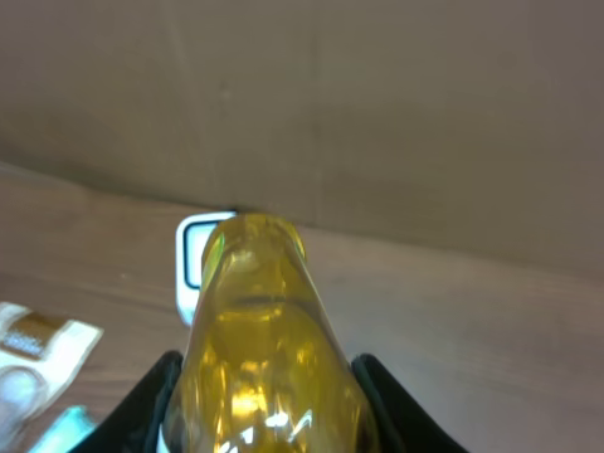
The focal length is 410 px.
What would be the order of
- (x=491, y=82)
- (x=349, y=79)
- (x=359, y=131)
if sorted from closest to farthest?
(x=491, y=82) → (x=349, y=79) → (x=359, y=131)

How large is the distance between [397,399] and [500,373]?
0.48 metres

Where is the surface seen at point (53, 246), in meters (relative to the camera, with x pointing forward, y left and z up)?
(0.589, 0.371, -0.029)

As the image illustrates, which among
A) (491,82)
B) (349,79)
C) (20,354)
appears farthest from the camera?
(20,354)

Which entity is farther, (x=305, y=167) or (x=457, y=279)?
(x=457, y=279)

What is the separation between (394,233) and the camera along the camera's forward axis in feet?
1.86

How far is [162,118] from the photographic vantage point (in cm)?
48.7

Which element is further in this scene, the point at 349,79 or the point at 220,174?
the point at 220,174

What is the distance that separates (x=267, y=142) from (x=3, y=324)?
16.10 inches

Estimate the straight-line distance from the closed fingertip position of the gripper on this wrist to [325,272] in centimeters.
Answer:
46.2

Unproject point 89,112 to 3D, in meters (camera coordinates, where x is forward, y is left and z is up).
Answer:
(0.511, 0.274, 0.147)

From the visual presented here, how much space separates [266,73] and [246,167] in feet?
0.51

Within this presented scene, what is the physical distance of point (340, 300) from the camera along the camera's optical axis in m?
0.53

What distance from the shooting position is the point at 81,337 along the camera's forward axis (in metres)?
0.50

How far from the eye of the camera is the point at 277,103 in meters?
0.42

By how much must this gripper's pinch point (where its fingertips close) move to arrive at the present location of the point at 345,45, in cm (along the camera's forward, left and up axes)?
(25.8, -4.2, 19.0)

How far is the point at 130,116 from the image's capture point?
49.8cm

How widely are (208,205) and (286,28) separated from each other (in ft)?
1.10

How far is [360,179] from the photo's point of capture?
0.49 m

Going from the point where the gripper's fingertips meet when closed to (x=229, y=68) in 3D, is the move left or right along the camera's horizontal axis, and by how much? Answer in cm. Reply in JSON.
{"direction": "left", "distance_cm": 6.7}

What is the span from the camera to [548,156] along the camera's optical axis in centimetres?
40.3

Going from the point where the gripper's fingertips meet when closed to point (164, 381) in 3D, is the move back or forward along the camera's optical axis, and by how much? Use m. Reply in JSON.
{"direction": "back", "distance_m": 0.019}

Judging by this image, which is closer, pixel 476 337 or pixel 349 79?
pixel 349 79

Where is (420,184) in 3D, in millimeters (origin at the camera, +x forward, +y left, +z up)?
(476, -136, 49)

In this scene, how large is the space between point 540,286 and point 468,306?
0.10 metres

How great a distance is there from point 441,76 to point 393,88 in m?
0.04

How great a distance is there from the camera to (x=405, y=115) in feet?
1.31
